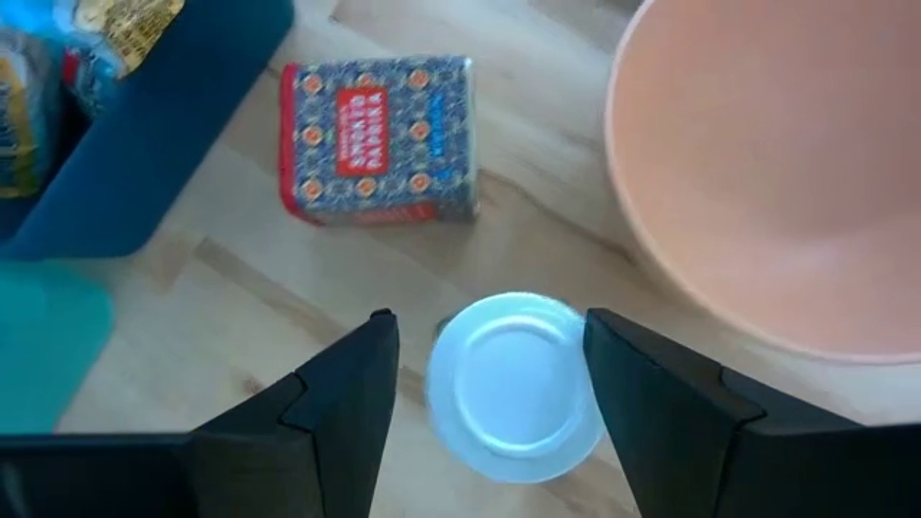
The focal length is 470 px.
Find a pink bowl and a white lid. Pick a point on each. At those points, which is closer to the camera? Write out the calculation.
Pink bowl: pixel (763, 127), depth ≈ 20.7 cm
White lid: pixel (515, 416), depth ≈ 11.0 cm
Compare the depths: 11.0 < 20.7
Closer: white lid
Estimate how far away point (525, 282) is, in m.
0.221
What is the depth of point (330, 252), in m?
0.231
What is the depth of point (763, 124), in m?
0.206
